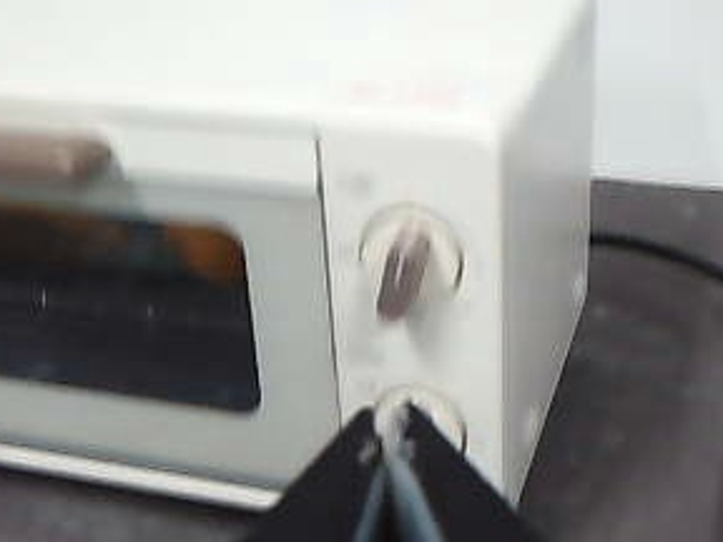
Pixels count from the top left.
In camera coordinates, the spot at pixel (581, 324) has a depth of 63.5cm.
In camera coordinates, the oven at (146, 224) has a depth of 41.9cm.
In camera coordinates, the spot at pixel (310, 186) has a depth of 38.5cm.
In camera coordinates, the spot at pixel (611, 33) has a depth of 74.4cm.
